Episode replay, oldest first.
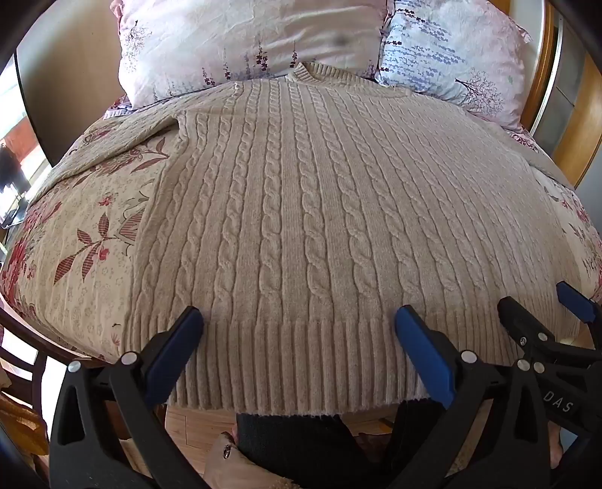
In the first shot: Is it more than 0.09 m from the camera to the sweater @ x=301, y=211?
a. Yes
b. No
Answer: a
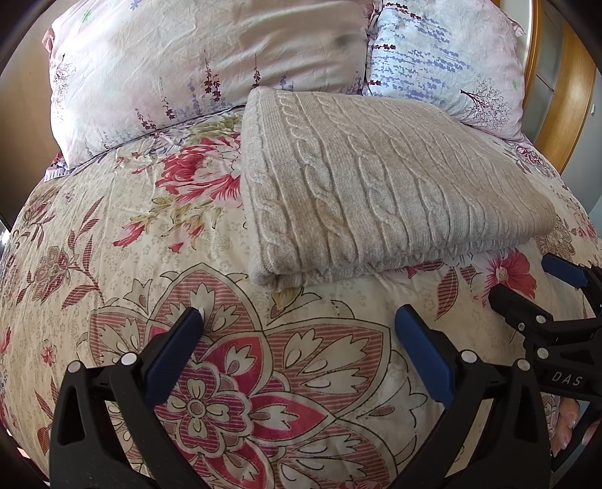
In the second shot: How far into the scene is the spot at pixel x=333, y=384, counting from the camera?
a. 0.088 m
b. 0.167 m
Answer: a
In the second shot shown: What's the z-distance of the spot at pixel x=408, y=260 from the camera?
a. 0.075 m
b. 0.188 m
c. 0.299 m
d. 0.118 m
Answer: d
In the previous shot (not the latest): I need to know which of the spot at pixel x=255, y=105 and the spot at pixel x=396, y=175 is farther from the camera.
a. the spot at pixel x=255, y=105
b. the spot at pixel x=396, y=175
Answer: a
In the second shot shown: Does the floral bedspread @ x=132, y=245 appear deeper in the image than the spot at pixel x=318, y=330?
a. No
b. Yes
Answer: b
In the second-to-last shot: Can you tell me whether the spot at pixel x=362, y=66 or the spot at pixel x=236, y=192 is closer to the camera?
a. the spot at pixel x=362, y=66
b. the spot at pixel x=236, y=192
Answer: b
